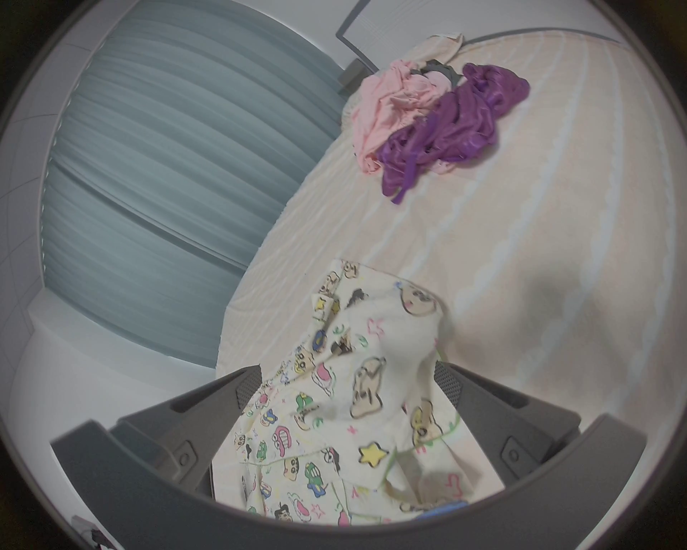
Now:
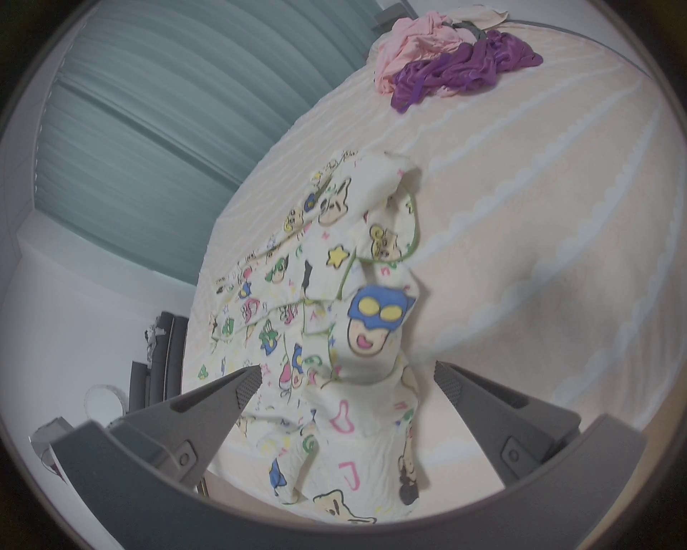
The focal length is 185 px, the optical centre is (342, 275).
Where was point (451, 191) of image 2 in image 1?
[488, 343]
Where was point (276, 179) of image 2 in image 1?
[276, 277]
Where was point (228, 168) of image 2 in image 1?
[227, 253]
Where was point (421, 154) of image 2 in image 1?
[440, 281]
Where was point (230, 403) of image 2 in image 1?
on the gripper
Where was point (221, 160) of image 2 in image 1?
[221, 247]
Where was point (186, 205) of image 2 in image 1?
[193, 292]
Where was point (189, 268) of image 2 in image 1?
[205, 352]
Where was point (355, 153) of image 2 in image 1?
[356, 266]
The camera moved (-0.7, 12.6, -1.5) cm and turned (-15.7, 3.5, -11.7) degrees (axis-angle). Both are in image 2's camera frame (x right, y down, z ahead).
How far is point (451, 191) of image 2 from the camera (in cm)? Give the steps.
Match in image 1: (488, 343)
Lens distortion: too large to triangulate
Depth ≈ 16.0 cm
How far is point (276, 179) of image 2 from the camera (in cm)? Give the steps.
Match in image 1: (276, 277)
Lens distortion: too large to triangulate
Depth ≈ 54.6 cm
